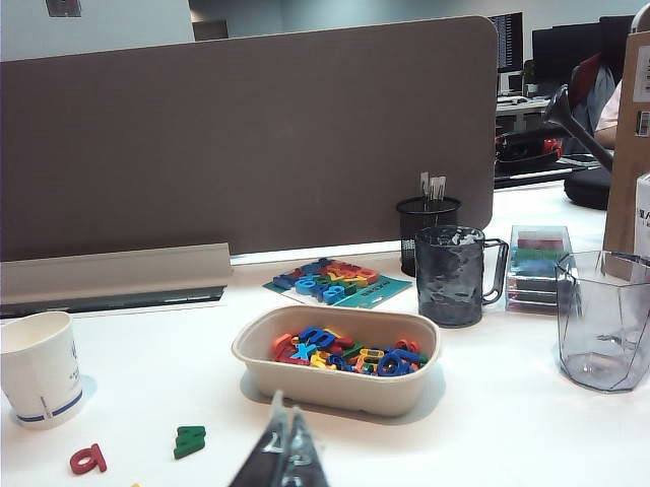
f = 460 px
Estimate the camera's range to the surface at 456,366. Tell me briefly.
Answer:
The distance from the camera to the surface at 456,366 is 44.5cm.
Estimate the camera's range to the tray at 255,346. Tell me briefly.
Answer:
The distance from the camera to the tray at 255,346 is 45.2cm.
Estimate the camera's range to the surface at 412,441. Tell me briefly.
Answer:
The distance from the camera to the surface at 412,441 is 35.6cm.
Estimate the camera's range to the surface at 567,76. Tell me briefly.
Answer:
The distance from the camera to the surface at 567,76 is 353.6cm.
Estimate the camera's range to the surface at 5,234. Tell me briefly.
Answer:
The distance from the camera to the surface at 5,234 is 73.7cm.
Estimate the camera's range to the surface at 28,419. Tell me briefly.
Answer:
The distance from the camera to the surface at 28,419 is 40.3cm.
